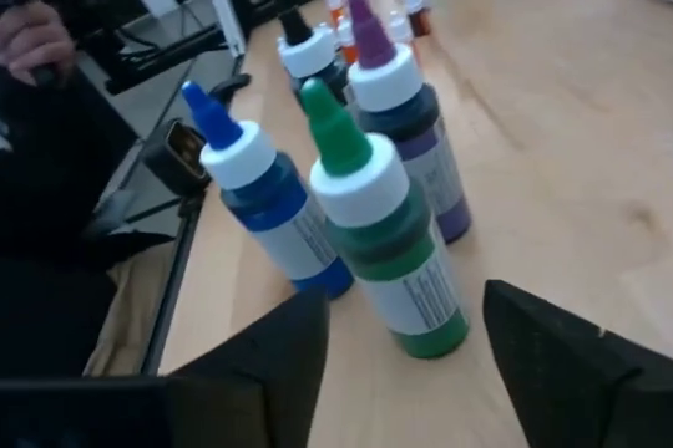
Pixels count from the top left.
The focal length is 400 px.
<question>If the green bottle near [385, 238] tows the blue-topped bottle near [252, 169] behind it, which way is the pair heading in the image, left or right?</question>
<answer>right</answer>
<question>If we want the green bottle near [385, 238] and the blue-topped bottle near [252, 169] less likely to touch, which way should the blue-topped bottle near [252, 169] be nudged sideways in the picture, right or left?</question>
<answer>left</answer>
